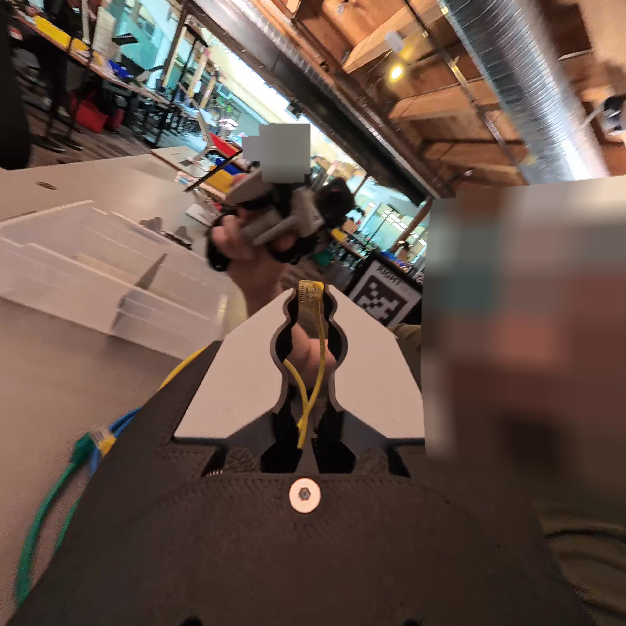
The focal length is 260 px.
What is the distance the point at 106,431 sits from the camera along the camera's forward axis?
0.951ft

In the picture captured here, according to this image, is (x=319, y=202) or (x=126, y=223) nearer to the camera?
(x=319, y=202)

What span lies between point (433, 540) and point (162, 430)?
6.3 centimetres

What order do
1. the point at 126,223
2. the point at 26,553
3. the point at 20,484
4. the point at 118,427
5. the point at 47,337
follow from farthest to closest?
1. the point at 126,223
2. the point at 47,337
3. the point at 118,427
4. the point at 20,484
5. the point at 26,553

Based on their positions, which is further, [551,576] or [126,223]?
[126,223]

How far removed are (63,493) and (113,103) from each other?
5.565 meters

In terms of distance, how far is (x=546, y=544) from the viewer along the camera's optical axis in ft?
0.156

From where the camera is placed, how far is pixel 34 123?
8.604ft

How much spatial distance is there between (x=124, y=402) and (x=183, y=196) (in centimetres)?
125.5

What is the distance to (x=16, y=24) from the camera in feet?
8.951

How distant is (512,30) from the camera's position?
184.0 centimetres

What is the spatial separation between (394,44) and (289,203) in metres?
4.571

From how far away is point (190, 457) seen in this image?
0.060 metres

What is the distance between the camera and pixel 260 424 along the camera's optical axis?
68mm

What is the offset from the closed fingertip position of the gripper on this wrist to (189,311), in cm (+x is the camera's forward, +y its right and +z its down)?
(23.9, -18.3, 1.2)

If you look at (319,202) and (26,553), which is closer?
(26,553)

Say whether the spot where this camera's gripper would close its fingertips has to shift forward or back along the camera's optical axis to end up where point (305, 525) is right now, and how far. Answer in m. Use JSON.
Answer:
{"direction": "back", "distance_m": 0.106}

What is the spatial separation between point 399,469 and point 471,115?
5.901m

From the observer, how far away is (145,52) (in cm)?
470.1

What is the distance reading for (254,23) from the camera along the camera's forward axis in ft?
15.103

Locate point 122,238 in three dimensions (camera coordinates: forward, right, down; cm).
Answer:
(50.7, -36.8, -14.4)

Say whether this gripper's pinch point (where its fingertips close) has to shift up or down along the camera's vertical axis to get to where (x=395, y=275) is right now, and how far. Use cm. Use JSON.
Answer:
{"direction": "up", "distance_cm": 10.9}

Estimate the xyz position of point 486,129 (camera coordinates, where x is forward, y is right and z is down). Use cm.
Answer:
(436.5, 289.1, -304.2)

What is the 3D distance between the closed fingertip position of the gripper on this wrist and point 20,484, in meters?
0.311

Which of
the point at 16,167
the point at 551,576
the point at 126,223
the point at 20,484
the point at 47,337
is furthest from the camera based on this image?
the point at 16,167

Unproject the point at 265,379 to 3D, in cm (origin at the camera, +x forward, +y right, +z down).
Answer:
(8.0, -1.4, 2.0)
